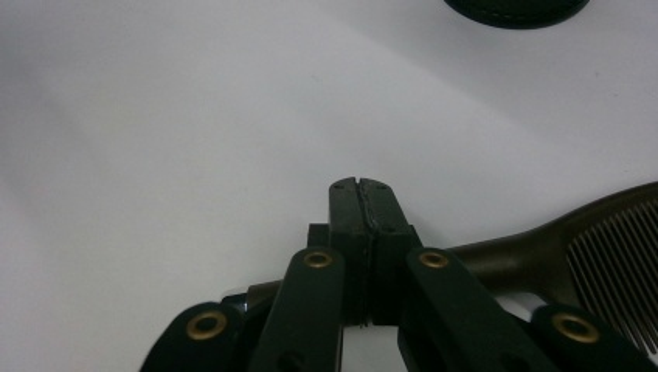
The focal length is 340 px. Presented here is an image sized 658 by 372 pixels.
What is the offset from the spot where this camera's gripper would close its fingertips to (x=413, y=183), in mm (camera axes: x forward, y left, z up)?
(28, -27, 7)

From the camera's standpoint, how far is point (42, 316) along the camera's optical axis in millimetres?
130

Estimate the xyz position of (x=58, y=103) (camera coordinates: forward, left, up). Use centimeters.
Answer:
(18.0, 14.5, 4.4)

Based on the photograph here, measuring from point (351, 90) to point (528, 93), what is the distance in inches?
3.21

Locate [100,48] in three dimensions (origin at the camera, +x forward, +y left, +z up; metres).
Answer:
(0.195, 0.133, 0.080)

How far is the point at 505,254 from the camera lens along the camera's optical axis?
109 mm

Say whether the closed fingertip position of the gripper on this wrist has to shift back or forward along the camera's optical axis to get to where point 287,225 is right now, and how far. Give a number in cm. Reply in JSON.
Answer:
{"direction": "forward", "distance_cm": 2.5}

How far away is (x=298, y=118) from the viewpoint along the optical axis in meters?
0.160

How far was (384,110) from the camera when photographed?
6.20 inches

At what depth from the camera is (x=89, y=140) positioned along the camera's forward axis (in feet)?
0.546

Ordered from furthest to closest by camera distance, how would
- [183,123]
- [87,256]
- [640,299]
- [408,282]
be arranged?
[183,123] → [87,256] → [640,299] → [408,282]

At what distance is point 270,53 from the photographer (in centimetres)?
18.1

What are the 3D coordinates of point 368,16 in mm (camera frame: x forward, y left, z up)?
(186, -22, 94)

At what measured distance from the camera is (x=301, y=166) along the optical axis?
14.9cm

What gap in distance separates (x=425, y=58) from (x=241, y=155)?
4.07 inches

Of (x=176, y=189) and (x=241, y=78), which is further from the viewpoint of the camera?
(x=241, y=78)

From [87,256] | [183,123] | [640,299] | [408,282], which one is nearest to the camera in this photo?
[408,282]

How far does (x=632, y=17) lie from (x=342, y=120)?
0.509 feet

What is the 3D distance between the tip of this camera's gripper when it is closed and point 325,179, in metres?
0.035

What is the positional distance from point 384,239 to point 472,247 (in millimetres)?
55

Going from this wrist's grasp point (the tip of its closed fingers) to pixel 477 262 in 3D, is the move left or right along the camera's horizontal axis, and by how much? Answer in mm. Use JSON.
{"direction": "right", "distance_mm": 39}

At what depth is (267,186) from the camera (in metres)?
0.146

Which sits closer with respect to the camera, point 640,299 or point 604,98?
point 640,299

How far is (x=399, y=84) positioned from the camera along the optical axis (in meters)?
0.163

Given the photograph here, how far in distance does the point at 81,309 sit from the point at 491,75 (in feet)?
0.669

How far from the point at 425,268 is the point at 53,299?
14.7 cm

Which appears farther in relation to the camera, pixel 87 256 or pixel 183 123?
pixel 183 123
